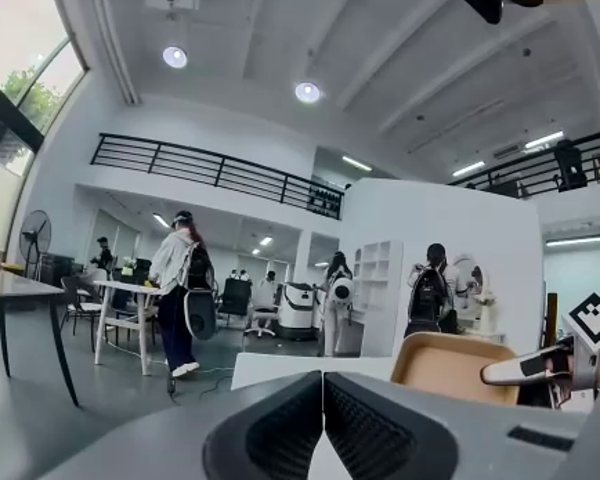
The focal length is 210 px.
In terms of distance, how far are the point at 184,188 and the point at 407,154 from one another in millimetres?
6544

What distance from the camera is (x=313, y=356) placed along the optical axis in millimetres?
2611

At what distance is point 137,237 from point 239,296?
5750 millimetres

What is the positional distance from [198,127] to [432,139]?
6.34 meters

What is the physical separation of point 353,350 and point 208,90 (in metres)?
6.44

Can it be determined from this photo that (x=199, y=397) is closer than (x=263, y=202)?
Yes

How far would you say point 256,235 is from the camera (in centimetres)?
573.2

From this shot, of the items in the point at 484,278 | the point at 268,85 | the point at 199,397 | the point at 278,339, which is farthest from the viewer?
the point at 268,85

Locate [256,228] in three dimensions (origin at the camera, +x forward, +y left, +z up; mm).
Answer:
(5184, 1077, 284)

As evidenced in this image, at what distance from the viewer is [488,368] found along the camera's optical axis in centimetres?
15.9

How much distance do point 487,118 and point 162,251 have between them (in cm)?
767.8

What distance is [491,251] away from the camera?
1656 millimetres

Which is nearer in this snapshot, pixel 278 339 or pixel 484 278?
pixel 484 278

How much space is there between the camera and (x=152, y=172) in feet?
12.69

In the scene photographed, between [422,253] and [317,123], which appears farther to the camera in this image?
[317,123]

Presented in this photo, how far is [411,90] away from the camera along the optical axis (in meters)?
4.49

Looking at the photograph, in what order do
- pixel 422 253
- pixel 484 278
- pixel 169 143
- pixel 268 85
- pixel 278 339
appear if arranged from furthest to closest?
pixel 268 85
pixel 169 143
pixel 278 339
pixel 422 253
pixel 484 278

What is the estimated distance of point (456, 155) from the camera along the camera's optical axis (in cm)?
578.6

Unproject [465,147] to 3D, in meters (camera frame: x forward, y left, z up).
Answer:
(5.372, -5.147, 3.168)

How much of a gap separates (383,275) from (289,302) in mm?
1639

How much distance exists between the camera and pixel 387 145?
6.08 meters

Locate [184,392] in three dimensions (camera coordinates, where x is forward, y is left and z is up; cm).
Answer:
(127.8, 94.0, -115.0)

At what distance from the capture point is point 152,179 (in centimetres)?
380.1
